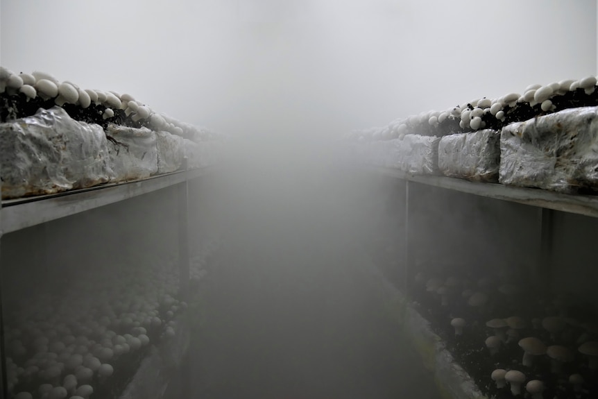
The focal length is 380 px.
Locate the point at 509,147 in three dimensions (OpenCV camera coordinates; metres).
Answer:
(0.76, -0.19, 1.38)

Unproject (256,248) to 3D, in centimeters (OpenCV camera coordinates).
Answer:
(-57, 65, 513)

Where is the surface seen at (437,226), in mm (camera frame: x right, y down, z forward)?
(1269, 248, 3490)

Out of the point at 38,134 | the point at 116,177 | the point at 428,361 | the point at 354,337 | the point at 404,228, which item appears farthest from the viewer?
the point at 404,228

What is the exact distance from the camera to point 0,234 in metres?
0.80

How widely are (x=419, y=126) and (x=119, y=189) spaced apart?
6.11 ft

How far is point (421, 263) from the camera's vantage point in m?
3.01

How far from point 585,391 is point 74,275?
2527 mm

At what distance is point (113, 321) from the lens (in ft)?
6.61

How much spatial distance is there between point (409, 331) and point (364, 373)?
16.3 inches

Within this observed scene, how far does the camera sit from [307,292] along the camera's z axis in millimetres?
3641

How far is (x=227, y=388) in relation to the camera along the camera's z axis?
2.14 m

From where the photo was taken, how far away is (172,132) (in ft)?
8.02

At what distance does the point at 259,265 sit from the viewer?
4465 mm

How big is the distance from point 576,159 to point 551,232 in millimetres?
1448

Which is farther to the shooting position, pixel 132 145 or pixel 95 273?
pixel 95 273

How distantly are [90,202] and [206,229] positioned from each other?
3876 mm

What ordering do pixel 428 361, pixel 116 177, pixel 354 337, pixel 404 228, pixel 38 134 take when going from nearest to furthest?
1. pixel 38 134
2. pixel 116 177
3. pixel 428 361
4. pixel 354 337
5. pixel 404 228

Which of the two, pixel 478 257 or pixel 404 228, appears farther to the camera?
pixel 404 228

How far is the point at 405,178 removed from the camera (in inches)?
107

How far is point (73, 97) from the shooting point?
1.18 metres

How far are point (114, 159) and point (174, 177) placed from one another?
0.86 meters

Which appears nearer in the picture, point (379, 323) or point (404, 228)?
point (379, 323)
